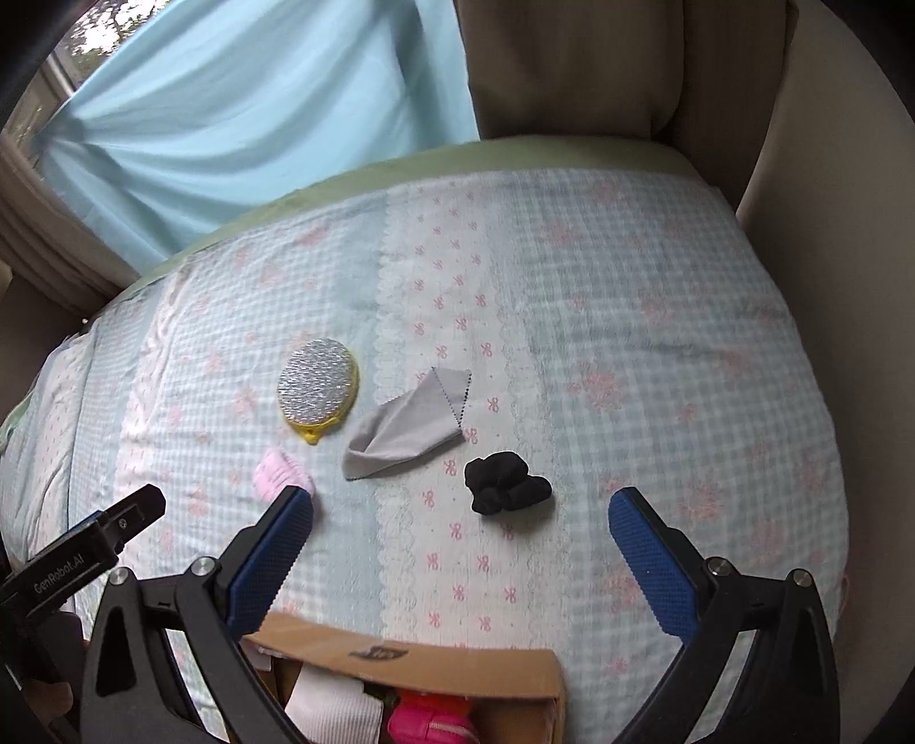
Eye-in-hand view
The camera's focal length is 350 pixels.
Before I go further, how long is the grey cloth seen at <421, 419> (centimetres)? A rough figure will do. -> 15
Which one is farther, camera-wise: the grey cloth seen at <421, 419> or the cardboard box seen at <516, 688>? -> grey cloth
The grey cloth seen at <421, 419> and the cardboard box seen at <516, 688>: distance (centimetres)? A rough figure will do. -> 25
